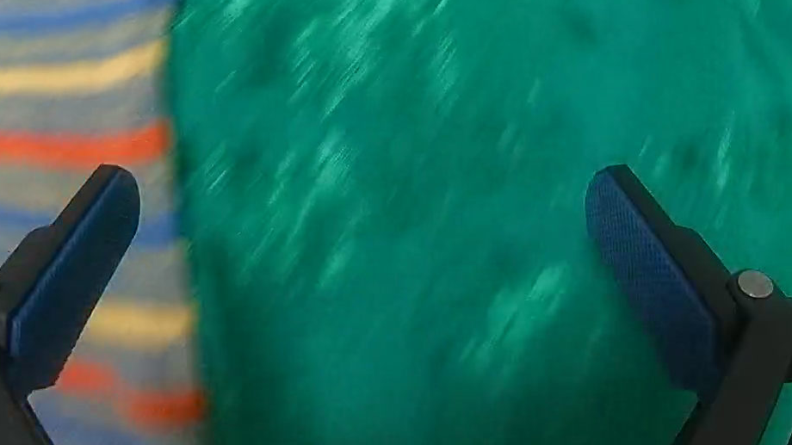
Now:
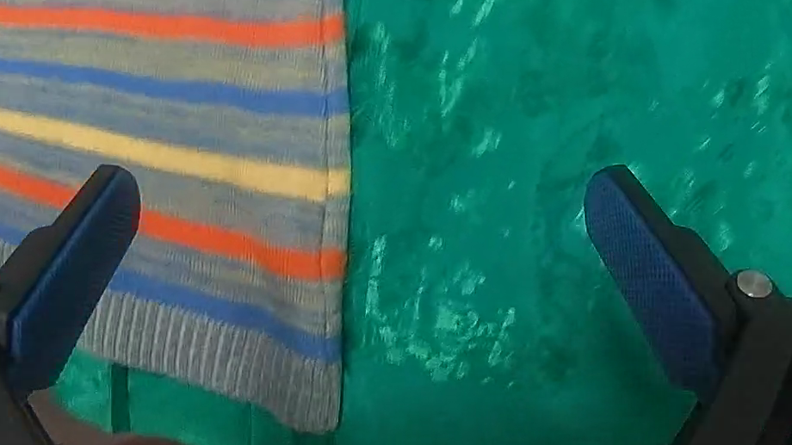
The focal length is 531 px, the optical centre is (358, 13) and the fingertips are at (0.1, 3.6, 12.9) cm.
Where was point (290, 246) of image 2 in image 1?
[142, 394]
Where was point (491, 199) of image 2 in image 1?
[351, 348]
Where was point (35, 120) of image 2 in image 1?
out of view
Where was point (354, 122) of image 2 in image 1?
[190, 252]
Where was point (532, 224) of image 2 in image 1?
[406, 368]
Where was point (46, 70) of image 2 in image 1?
out of view
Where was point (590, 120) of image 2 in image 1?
[483, 227]
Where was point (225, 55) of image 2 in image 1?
[57, 178]
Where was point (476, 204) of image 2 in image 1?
[334, 348]
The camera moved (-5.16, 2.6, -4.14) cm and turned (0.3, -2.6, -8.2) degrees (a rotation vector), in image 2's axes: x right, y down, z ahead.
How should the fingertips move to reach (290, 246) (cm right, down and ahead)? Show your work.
Match in image 1: (142, 394)
Lens distortion: too large to triangulate
Estimated depth ≈ 16.1 cm
Right of the camera ≈ -2.2 cm
Down from the camera ≈ 7.6 cm
From the fingertips = (right, down, depth) − fingertips = (-2.2, 7.6, 16.1) − (0.1, 3.6, 12.9) = (-2.3, 4.0, 3.2) cm
Between the fingers? no
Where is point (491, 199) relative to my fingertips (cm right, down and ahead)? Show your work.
Match in image 1: (351, 348)
Lens distortion: too large to triangulate
Estimated depth ≈ 16.2 cm
Right of the camera ≈ 4.4 cm
Down from the camera ≈ 6.1 cm
From the fingertips = (right, down, depth) − fingertips = (4.4, 6.1, 16.2) − (0.1, 3.6, 12.9) = (4.3, 2.5, 3.3) cm
Between the fingers? no
